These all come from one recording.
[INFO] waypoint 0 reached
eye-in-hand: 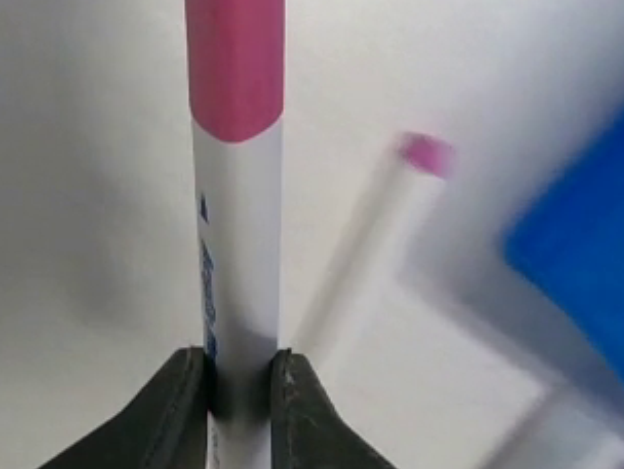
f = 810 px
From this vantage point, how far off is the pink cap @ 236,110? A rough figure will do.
From where the picture was taken, the pink cap @ 236,110 is about 4 inches away.

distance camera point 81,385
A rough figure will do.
The z-distance from the camera to point 81,385 is 9 inches.

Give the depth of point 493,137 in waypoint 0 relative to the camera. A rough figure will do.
Relative to the camera, point 493,137 in waypoint 0 sits at a depth of 9 inches.

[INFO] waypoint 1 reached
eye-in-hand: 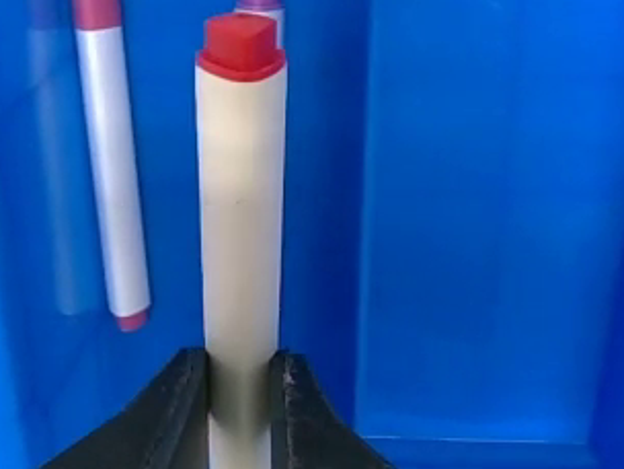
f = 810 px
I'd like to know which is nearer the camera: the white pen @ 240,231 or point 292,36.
For the white pen @ 240,231 versus point 292,36, closer to the camera is the white pen @ 240,231.

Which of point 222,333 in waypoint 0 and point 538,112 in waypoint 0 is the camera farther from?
From the camera's viewpoint, the farther of point 222,333 in waypoint 0 and point 538,112 in waypoint 0 is point 538,112 in waypoint 0.

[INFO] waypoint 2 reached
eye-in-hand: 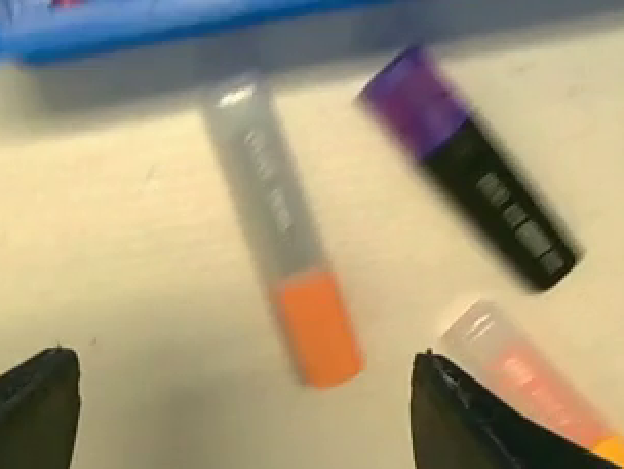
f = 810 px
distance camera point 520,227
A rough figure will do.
Measured from the camera, point 520,227 is 12 inches away.

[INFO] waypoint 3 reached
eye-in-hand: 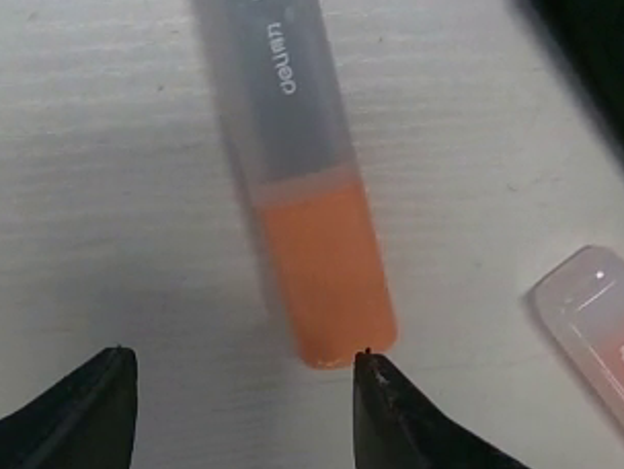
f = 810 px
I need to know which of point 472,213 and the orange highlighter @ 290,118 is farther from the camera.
Between point 472,213 and the orange highlighter @ 290,118, the more distant from the lens is point 472,213.

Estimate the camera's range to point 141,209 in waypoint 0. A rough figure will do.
Point 141,209 in waypoint 0 sits 8 inches from the camera.

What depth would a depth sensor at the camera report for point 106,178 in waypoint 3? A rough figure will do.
The camera sees point 106,178 in waypoint 3 at a depth of 7 inches.

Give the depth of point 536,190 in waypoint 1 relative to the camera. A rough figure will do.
In camera coordinates, point 536,190 in waypoint 1 has a depth of 10 inches.

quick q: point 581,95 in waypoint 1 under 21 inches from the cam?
Yes

